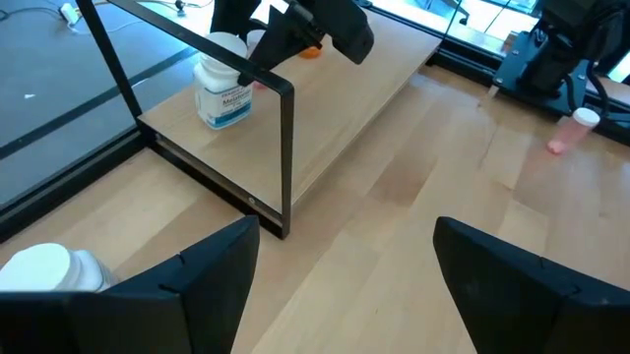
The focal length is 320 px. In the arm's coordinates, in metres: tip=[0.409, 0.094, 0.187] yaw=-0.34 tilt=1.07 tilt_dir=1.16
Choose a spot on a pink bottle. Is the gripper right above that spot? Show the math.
Pink bottle: at (574, 128)
Spot straight below the gripper: below the image
Error right in the image ≈ 0.333 m
Error up in the image ≈ 0.257 m
Image right, in the arm's axes = (cos(yaw), sin(yaw)) = (cos(-0.34), sin(-0.34)) = (0.943, -0.333)
Image up, in the arm's axes = (-sin(yaw), cos(yaw)) = (0.333, 0.943)
Move = error right × image right + error up × image up = 0.333 × (0.943, -0.333) + 0.257 × (0.333, 0.943) = (0.400, 0.131) m
Target = tip + move = (0.409, 0.094) + (0.400, 0.131) = (0.809, 0.225) m
Length of the move = √(0.400² + 0.131²) = 0.421 m
Lined up (within 0.02 m)? 0.421 ≥ 0.02, so no
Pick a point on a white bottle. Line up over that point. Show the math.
White bottle: at (221, 97)
Spot straight below the gripper: below the image
Error right in the image ≈ -0.090 m
Error up in the image ≈ 0.193 m
Image right, in the arm's axes = (cos(yaw), sin(yaw)) = (cos(-0.34), sin(-0.34)) = (0.943, -0.333)
Image up, in the arm's axes = (-sin(yaw), cos(yaw)) = (0.333, 0.943)
Move = error right × image right + error up × image up = -0.090 × (0.943, -0.333) + 0.193 × (0.333, 0.943) = (-0.021, 0.212) m
Target = tip + move = (0.409, 0.094) + (-0.021, 0.212) = (0.388, 0.306) m
Length of the move = √((-0.021)² + 0.212²) = 0.213 m
Lined up to begin with (within 0.02 m)? 0.213 ≥ 0.02, so no
